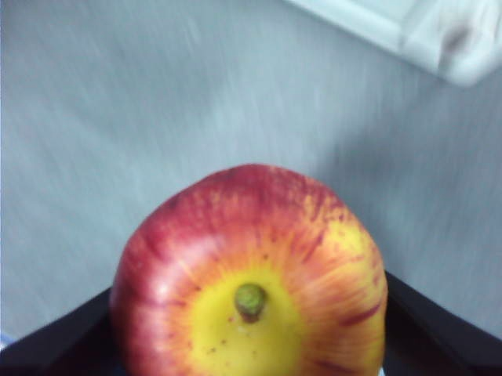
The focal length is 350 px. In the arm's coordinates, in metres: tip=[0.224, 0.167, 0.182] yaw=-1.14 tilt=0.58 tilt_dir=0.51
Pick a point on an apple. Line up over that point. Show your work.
Apple: at (251, 273)
Going straight down, the gripper lands at: (260, 271)
Error right in the picture ~ 0.000 m
Error up in the picture ~ 0.001 m
Picture right, in the arm's axes = (cos(yaw), sin(yaw)) = (cos(-1.14), sin(-1.14)) = (0.418, -0.909)
Picture up, in the arm's axes = (-sin(yaw), cos(yaw)) = (0.909, 0.418)
Move = error right * picture right + error up * picture up = 0.000 * (0.418, -0.909) + 0.001 * (0.909, 0.418) = (0.001, 0.000) m
Goal = tip + move = (0.224, 0.167) + (0.001, 0.000) = (0.225, 0.167) m
Length of the move = sqrt(0.001**2 + 0.000**2) = 0.001 m
Already lined up (within 0.02 m)? 0.001 < 0.02, so yes
